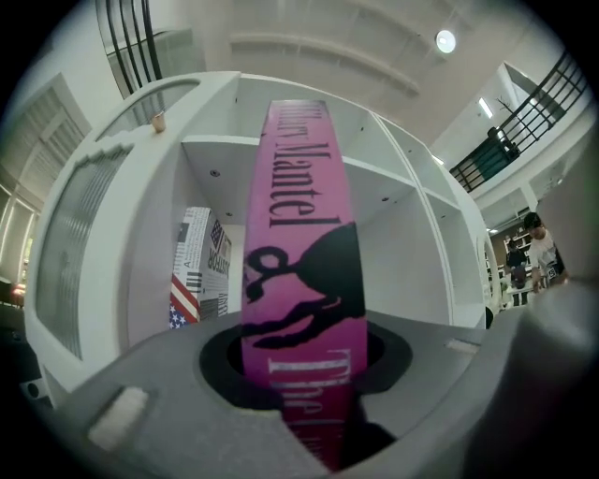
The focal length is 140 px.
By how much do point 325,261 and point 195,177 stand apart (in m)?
0.226

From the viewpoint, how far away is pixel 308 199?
7.5cm

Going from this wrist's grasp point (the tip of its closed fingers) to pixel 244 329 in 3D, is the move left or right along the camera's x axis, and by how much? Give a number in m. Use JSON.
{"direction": "left", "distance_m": 0.034}

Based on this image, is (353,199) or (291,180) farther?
(353,199)

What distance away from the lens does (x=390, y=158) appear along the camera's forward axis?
275mm

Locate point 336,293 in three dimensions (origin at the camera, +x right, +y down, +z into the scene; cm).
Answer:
(1.6, 2.6, 6.1)

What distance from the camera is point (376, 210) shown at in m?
0.299

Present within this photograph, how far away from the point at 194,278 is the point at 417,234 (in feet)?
1.182

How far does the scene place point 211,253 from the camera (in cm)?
19.3

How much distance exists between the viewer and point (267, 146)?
8.8 centimetres

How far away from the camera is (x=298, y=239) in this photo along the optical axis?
69 mm

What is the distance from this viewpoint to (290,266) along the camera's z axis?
66 millimetres

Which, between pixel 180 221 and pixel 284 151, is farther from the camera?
pixel 180 221

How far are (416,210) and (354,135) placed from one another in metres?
0.345

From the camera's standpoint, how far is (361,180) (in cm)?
20.8

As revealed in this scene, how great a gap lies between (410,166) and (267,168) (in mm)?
333

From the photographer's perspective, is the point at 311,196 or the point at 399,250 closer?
the point at 311,196

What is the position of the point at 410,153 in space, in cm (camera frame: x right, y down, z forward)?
(44.6, -33.9, 44.0)

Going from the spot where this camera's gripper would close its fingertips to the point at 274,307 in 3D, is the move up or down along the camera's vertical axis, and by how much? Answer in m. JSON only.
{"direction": "up", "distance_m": 0.021}

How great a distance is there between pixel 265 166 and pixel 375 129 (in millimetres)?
414

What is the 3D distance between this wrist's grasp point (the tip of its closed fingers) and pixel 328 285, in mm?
57

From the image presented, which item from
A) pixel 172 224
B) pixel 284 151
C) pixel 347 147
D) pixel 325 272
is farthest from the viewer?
pixel 347 147

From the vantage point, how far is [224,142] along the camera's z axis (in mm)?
137

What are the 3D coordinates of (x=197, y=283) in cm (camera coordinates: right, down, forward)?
(-12.5, 5.6, 14.3)

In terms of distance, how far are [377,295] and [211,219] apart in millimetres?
383

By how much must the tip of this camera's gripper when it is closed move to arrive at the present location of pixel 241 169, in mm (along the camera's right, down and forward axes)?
(-93, -148, 70)

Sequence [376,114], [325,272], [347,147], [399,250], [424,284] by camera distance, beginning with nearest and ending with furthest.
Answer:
[325,272] < [424,284] < [399,250] < [376,114] < [347,147]
